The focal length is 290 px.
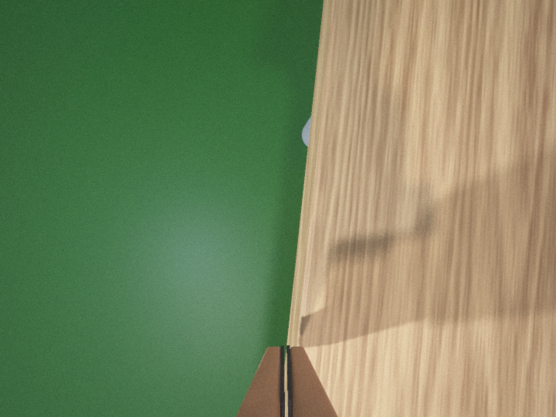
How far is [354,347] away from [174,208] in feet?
2.395

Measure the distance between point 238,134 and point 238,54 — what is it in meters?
0.234

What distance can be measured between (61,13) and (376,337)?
107.9 cm

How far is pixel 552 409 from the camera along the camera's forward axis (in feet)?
0.507

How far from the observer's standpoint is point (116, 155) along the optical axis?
30.97 inches

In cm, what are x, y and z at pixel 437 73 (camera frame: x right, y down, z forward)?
(8.6, -7.2, 15.8)

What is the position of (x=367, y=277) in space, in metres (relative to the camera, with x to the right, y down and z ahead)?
(0.045, 0.034, 0.147)

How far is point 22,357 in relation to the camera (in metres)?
0.732

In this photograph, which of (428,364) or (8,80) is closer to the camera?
(428,364)

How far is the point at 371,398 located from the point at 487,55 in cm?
19.1

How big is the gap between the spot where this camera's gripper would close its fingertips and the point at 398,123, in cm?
12.8

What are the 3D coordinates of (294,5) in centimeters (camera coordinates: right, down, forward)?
(4.9, -60.2, 87.1)

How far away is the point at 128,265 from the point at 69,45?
0.609 metres

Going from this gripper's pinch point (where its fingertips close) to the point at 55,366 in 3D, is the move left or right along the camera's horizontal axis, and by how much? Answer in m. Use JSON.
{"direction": "left", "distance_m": 0.563}

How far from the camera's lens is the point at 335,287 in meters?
0.144

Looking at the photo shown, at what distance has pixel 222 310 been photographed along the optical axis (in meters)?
0.797

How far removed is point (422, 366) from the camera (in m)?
0.147

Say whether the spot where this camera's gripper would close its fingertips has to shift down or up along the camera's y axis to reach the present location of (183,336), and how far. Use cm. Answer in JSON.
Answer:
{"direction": "down", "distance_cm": 27.5}

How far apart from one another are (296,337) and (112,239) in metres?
0.771

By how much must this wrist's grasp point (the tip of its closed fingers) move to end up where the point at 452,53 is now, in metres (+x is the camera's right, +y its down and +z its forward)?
(0.092, -0.149, 0.033)

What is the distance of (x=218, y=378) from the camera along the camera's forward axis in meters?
0.786

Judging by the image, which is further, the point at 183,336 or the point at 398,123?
the point at 183,336

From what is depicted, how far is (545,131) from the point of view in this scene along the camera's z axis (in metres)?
0.164

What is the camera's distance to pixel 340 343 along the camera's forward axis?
0.143 m
